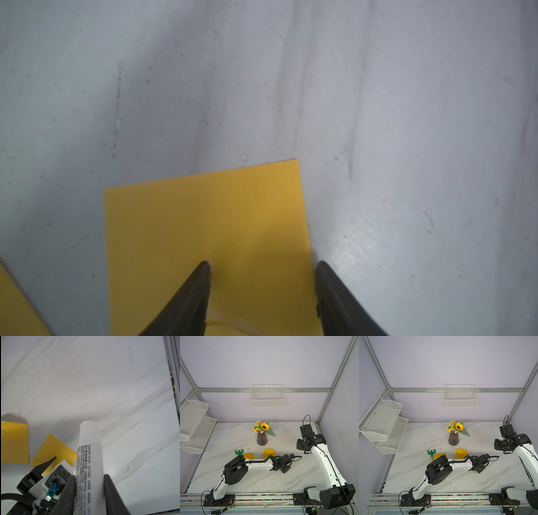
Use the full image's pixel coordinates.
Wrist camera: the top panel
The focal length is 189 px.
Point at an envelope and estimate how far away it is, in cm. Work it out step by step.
Location: (203, 217)
Endpoints: (108, 276), (310, 247)
Size in pixels = sqrt((310 - 108)**2 + (276 - 247)**2) = 204 px
Physical size ~ 11.1 cm
Depth = focal length * physical size / size in pixels = 189 * 11.1 / 204 = 10.3 cm
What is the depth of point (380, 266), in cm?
9.7
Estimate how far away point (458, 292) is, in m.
0.094
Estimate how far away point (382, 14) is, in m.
0.108
